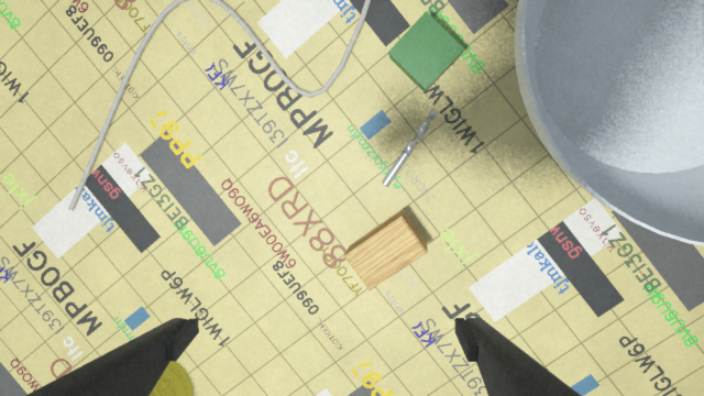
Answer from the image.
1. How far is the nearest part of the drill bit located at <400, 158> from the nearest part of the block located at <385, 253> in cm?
2.0 cm
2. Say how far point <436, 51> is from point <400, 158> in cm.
7.8 cm
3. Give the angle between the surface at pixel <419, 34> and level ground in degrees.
0°
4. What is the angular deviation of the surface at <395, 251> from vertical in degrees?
90°
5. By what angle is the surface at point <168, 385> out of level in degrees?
88°
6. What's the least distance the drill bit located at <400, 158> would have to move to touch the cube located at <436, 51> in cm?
1.3 cm
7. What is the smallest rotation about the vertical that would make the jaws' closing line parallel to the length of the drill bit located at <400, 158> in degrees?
56°
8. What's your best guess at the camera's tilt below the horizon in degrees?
79°
